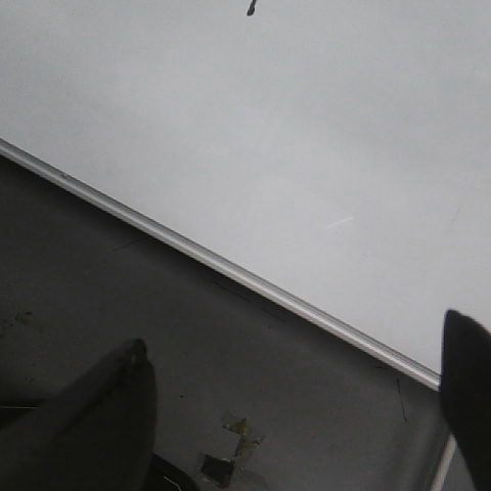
<question>How far laterally do the gripper fingers have to travel to be aligned with the whiteboard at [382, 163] in metres? A rough figure will do.</question>
<answer>0.07 meters to the right</answer>
<question>Quick check: fingertips to the whiteboard, along the approach axis, how far in metres? A rough figure will do.</question>
<answer>0.27 meters</answer>
